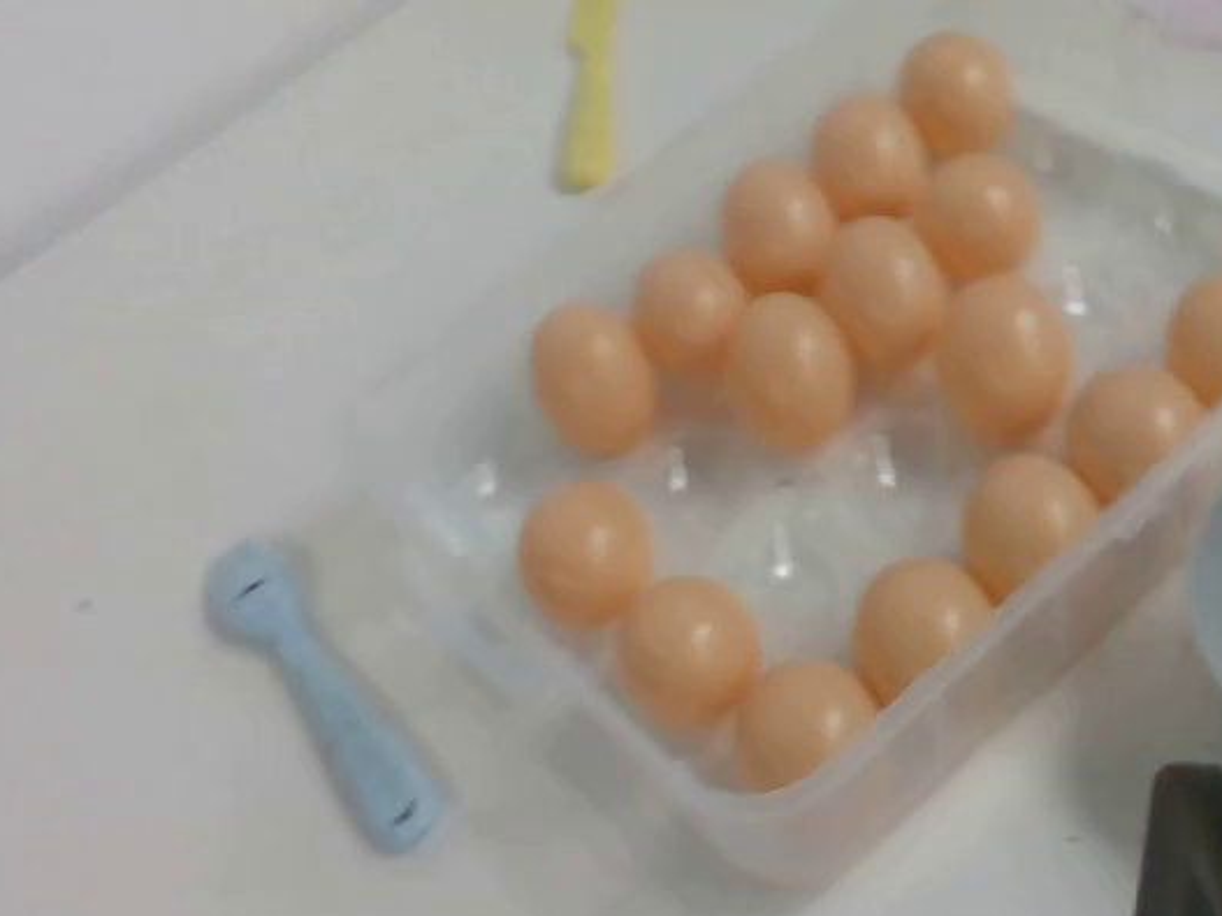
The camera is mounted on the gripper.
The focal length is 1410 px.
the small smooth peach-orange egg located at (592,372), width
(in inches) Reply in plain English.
In reality, the small smooth peach-orange egg located at (592,372) is 1.6 inches wide.

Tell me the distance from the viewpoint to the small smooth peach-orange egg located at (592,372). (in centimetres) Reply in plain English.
The small smooth peach-orange egg located at (592,372) sits 47.1 centimetres from the camera.

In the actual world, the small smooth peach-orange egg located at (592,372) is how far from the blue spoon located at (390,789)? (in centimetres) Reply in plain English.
distance from the small smooth peach-orange egg located at (592,372) to the blue spoon located at (390,789) is roughly 15.4 centimetres

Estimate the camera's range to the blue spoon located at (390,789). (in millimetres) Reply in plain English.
The blue spoon located at (390,789) appears at a camera distance of 466 millimetres.

